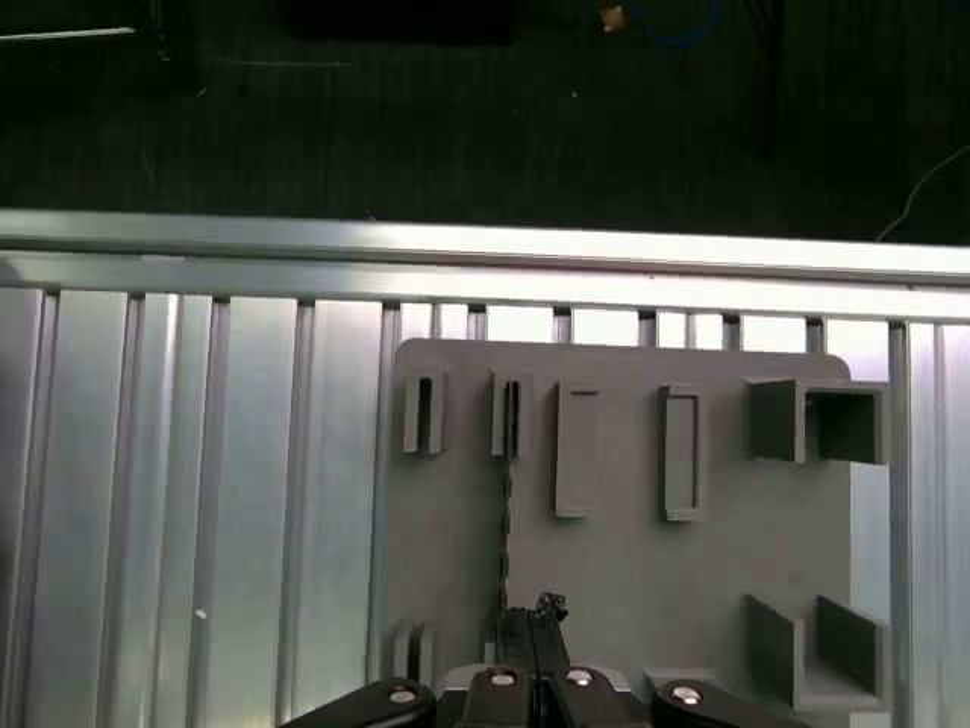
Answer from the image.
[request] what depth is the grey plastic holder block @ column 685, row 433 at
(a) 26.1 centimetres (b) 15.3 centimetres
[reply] a
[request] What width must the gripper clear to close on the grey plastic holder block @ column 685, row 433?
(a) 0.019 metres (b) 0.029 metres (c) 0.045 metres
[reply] a
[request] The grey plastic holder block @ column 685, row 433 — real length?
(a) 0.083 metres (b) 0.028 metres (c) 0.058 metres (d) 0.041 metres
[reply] c
